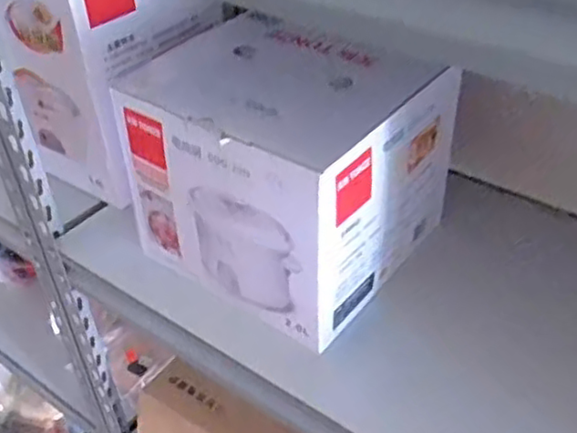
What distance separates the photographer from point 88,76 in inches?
29.00

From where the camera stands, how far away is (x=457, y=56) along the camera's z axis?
337 millimetres

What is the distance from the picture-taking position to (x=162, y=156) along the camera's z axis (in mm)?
646

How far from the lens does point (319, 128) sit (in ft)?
1.848

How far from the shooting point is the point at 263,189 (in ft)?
1.877

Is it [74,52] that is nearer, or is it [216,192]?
[216,192]

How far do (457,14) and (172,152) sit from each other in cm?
35.8

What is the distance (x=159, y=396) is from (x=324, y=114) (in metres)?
0.517

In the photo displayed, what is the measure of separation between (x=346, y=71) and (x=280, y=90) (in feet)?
0.197

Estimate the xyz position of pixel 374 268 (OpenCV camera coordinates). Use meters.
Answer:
(0.084, 0.051, 0.677)

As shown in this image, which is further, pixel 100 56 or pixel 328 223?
pixel 100 56

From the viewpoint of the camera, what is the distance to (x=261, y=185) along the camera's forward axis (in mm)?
572

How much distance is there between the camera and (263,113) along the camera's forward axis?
585 mm

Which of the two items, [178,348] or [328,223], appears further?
[178,348]

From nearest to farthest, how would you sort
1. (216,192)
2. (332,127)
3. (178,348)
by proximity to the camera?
(332,127) → (216,192) → (178,348)

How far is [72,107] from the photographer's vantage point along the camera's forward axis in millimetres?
781

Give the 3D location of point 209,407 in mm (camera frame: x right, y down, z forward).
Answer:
(-106, 255, 905)

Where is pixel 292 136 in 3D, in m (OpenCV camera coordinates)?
(0.003, -0.065, 0.561)

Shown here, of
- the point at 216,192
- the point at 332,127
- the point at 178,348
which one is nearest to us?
the point at 332,127

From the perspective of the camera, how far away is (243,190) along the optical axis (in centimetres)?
59.1

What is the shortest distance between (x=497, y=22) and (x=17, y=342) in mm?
1157

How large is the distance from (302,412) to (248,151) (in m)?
0.249

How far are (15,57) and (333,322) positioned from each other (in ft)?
1.535
